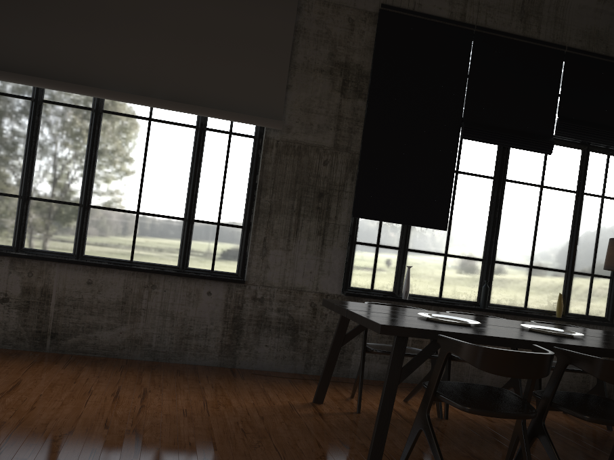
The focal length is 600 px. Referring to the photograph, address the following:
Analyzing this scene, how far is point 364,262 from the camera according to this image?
23.6 ft

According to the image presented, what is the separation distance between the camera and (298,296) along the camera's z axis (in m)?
6.89

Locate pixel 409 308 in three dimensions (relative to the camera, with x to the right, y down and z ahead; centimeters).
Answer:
(107, 82, 627)

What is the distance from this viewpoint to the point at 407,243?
7.29 meters

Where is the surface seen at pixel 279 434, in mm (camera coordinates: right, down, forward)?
(-214, 1581, 4578)

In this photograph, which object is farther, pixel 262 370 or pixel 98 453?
pixel 262 370

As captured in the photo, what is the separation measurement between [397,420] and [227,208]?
2.97m

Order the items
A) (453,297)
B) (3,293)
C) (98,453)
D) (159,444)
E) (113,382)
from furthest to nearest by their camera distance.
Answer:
(453,297) > (3,293) > (113,382) > (159,444) > (98,453)

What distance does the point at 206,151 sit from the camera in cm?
676

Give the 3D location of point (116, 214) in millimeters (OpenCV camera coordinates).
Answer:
(-2076, -165, 6544)

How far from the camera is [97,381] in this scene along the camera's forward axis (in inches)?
213

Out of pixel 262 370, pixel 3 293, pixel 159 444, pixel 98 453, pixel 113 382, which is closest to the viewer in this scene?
pixel 98 453

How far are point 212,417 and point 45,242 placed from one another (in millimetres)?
2918

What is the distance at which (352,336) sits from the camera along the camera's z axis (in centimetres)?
565

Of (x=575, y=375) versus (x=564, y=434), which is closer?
(x=564, y=434)

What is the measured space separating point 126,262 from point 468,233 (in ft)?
13.5

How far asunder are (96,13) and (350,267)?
392 centimetres

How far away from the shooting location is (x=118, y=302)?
6451 millimetres

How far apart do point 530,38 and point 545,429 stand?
513 cm

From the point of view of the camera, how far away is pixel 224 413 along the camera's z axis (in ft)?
16.2

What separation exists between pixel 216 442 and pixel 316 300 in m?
2.92

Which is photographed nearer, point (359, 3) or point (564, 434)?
point (564, 434)

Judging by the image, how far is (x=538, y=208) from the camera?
25.2 ft
